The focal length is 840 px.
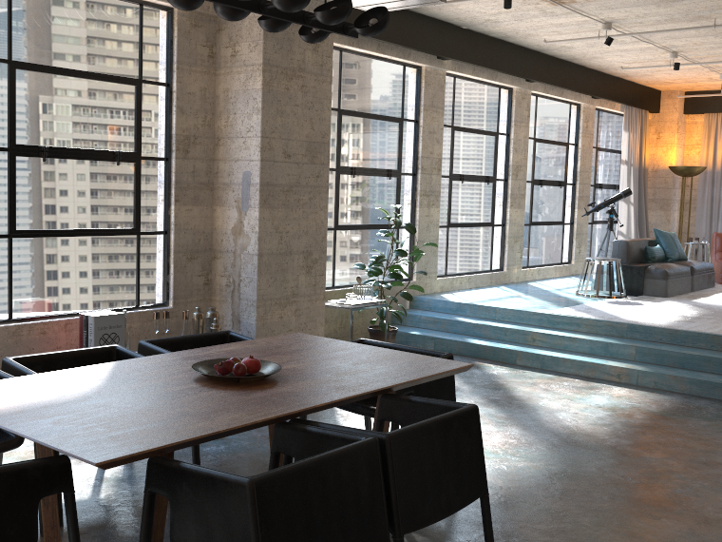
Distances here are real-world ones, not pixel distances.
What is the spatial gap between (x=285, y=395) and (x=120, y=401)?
71 cm

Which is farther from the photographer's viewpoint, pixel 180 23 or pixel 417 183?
pixel 417 183

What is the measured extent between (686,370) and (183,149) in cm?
489

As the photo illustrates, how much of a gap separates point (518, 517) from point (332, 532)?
1.78 metres

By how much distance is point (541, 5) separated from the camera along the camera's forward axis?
8861mm

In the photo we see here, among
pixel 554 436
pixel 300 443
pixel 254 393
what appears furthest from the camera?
pixel 554 436

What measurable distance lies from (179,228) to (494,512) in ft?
12.7

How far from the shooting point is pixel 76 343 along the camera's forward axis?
21.2ft

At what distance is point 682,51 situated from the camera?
11460 mm

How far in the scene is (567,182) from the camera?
1340 centimetres

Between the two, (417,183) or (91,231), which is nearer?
(91,231)

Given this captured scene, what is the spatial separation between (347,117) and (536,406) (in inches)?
149

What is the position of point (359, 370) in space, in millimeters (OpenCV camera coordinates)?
(-9, 507, 4310)

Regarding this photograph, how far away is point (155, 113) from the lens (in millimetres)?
6964

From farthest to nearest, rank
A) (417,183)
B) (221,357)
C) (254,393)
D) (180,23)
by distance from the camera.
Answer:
(417,183) > (180,23) > (221,357) > (254,393)

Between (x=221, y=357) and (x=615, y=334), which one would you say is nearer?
(x=221, y=357)

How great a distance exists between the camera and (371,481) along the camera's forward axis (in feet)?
10.4

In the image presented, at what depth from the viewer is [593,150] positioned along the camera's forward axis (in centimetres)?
1406

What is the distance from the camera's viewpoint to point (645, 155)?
15273mm

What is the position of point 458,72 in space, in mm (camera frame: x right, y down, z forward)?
(1188, -2427, 10381)

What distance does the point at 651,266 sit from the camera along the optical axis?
36.0 feet

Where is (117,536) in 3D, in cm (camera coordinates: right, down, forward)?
(-116, 126, 395)

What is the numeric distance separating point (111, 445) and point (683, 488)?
3.54 metres
